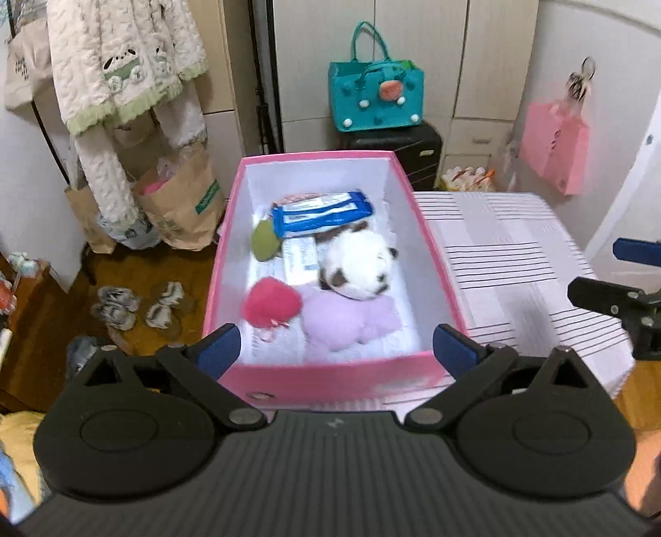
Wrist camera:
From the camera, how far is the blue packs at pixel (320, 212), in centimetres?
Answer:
Roughly 39.4 centimetres.
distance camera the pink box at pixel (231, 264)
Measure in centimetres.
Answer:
Somewhere near 31.0 centimetres.
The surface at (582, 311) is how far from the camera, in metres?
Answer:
0.347 metres or so.
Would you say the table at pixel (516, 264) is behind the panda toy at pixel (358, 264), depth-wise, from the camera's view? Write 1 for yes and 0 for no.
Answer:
1
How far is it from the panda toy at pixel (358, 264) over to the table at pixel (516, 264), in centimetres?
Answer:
Best guess: 27.3 centimetres.
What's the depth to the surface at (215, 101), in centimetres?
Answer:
Around 104.7 centimetres.
